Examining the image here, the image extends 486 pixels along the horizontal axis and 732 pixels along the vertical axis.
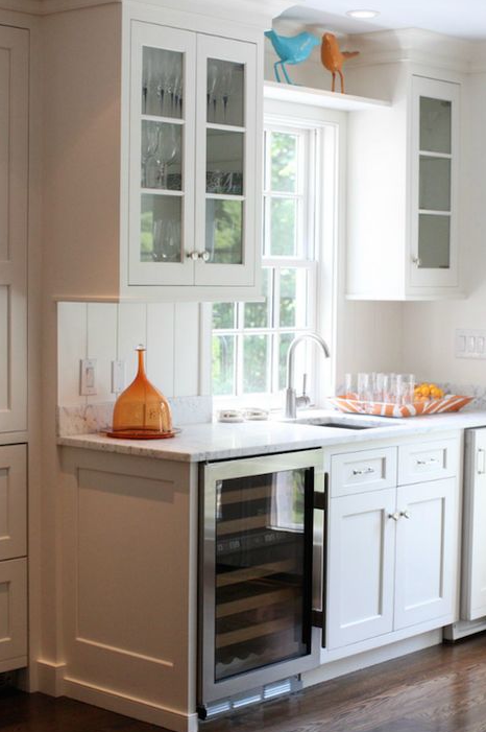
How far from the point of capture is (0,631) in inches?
159

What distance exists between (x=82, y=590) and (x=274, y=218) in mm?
1824

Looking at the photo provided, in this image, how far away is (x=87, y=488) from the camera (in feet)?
13.1

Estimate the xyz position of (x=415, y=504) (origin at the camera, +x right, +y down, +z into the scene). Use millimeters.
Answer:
(657, 528, 4546)

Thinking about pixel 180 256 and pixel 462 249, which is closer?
pixel 180 256

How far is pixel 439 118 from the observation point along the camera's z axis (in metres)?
5.09

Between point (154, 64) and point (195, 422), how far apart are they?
1.32 meters

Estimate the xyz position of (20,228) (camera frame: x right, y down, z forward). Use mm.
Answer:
(-742, -459, 3981)

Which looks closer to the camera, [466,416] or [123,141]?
[123,141]

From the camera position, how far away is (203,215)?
401 cm

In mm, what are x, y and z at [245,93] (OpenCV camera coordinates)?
(9, -939, 4121)

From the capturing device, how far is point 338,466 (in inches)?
166

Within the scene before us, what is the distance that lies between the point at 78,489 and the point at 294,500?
0.73 meters

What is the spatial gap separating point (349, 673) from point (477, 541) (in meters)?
0.80

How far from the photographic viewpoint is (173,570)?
148 inches

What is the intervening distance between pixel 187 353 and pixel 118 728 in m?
1.36

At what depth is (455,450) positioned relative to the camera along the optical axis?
4730mm

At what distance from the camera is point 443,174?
5125mm

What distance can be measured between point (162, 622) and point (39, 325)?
1081 millimetres

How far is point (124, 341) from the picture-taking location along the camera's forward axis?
4.21 metres
